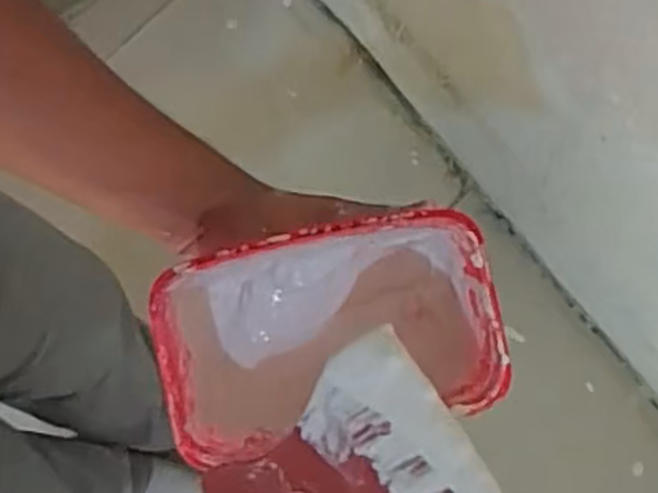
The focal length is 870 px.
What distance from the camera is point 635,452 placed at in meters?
1.291

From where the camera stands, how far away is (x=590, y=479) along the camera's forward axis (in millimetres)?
1307

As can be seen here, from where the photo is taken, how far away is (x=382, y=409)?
383 millimetres

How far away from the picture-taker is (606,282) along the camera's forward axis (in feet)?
3.827

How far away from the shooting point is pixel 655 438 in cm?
128.8

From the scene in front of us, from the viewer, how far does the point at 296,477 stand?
0.380 m

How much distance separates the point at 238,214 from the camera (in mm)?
481

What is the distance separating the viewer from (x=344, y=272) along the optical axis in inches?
18.41

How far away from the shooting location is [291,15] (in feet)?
5.026
